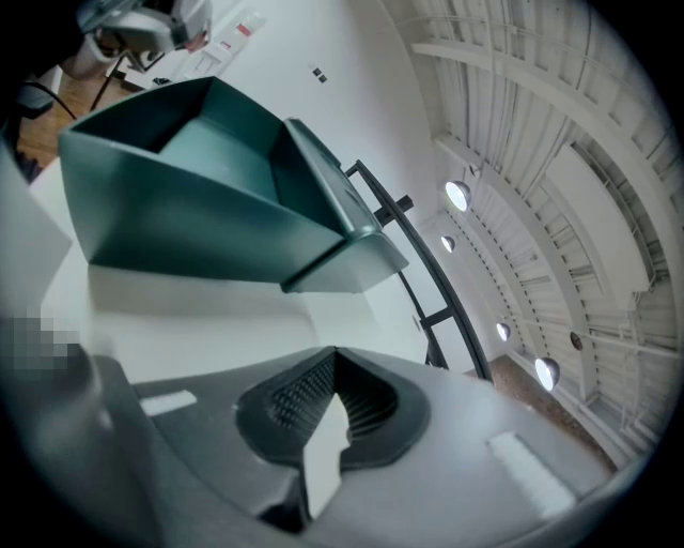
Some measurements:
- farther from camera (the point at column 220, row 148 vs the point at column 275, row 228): point at column 220, row 148
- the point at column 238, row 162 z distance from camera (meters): 0.195
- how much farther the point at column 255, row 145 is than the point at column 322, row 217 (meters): 0.089
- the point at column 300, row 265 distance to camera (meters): 0.127
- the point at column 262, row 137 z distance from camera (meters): 0.211
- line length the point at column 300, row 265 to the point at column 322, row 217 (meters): 0.043
